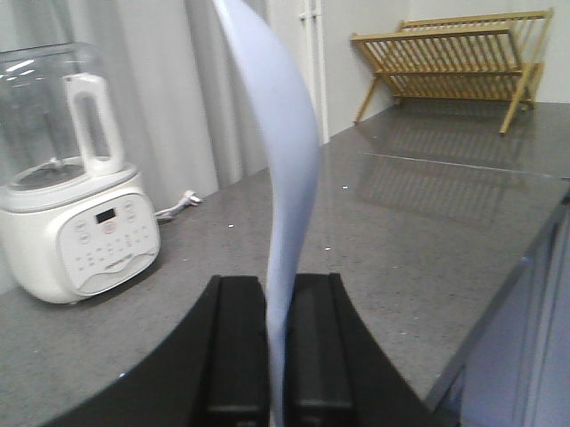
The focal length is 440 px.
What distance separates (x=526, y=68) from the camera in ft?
3.79

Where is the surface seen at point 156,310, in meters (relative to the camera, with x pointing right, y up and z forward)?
(-0.172, -0.168, 0.640)

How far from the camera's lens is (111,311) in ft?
2.14

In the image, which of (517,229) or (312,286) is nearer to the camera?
(312,286)

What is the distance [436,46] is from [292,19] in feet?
1.31

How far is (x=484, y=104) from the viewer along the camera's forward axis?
4.678 ft

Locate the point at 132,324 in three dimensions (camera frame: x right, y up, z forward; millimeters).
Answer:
(-200, -181, 620)

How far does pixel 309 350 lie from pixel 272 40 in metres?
0.07

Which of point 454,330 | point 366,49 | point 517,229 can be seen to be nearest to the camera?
point 454,330

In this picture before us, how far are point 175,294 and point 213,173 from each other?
0.40 m

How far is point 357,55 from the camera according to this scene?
135.5 centimetres

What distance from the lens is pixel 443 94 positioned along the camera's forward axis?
1.40m

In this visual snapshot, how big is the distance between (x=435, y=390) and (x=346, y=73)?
103.6cm

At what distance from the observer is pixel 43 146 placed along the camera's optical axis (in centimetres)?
65.5

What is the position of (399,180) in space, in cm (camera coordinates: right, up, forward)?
(27.4, 3.3, 97.3)

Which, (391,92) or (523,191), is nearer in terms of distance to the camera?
(523,191)

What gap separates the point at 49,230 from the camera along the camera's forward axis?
60.3cm

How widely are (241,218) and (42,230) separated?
37.8 cm

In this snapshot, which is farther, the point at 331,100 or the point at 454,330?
the point at 331,100

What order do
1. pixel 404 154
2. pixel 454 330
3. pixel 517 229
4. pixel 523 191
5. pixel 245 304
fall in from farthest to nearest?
pixel 404 154 → pixel 523 191 → pixel 517 229 → pixel 454 330 → pixel 245 304

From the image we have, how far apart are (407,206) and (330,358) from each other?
31.72 inches

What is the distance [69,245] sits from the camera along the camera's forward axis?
2.021 ft

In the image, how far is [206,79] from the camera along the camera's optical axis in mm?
991
